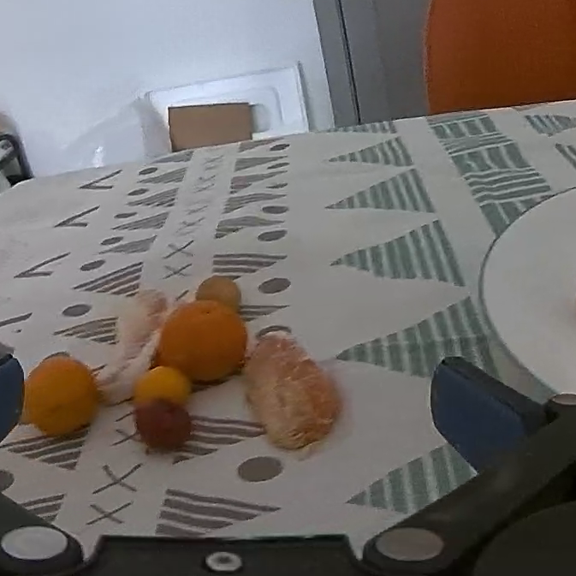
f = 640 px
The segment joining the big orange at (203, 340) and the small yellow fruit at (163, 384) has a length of 3 cm.
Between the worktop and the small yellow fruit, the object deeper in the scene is the worktop.
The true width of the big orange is 4 cm.
